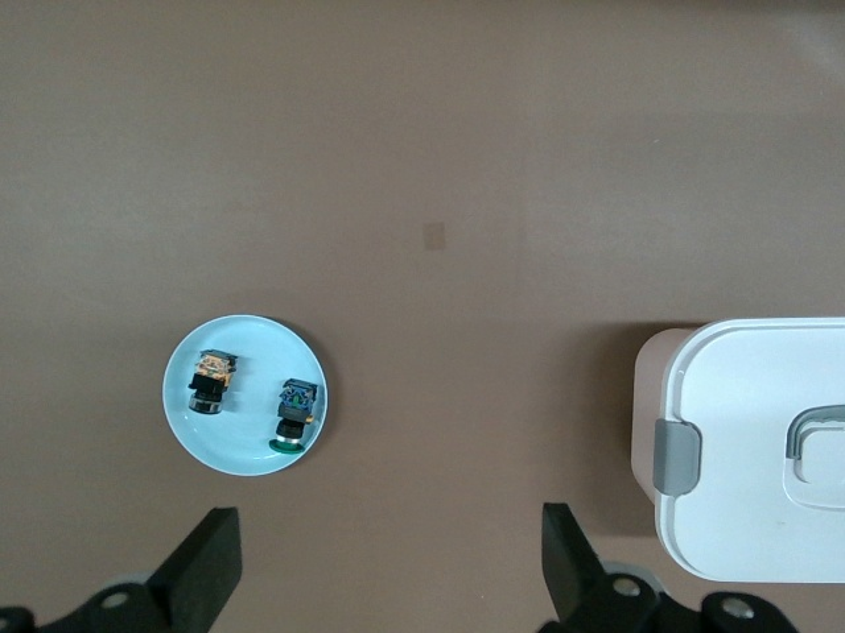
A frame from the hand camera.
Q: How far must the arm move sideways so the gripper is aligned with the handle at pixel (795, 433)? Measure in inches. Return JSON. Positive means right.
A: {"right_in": 12.8}
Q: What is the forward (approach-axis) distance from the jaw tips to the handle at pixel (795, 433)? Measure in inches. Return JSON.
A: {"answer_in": 10.5}
